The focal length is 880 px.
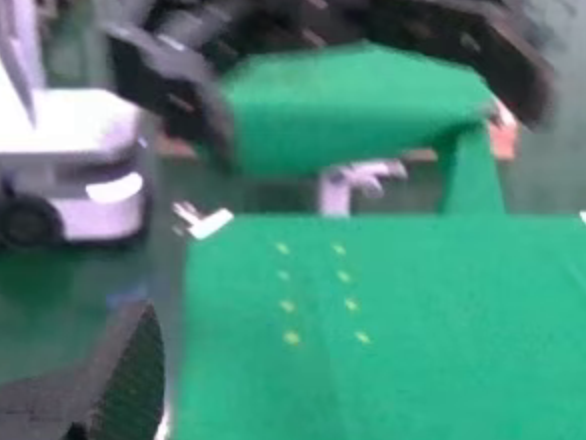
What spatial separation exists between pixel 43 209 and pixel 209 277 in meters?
1.026

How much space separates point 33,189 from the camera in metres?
1.926

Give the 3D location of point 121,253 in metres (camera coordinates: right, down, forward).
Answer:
(-0.363, 0.074, 1.917)

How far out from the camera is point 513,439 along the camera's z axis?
2.483 feet

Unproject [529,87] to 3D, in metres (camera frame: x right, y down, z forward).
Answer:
(0.077, -0.043, 0.281)

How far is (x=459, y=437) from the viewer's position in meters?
0.763

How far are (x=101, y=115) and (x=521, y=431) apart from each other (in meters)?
1.421

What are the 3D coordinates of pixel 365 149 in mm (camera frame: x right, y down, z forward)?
(126, -119, 1491)

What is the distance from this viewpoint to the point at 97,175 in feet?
6.345

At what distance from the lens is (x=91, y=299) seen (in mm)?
1770

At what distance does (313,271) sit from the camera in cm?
100.5

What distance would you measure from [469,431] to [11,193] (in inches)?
54.87

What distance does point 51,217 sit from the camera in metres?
1.933

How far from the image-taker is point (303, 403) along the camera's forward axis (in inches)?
31.77

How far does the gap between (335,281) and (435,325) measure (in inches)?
5.34

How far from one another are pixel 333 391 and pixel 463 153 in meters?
0.767

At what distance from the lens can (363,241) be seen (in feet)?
3.497
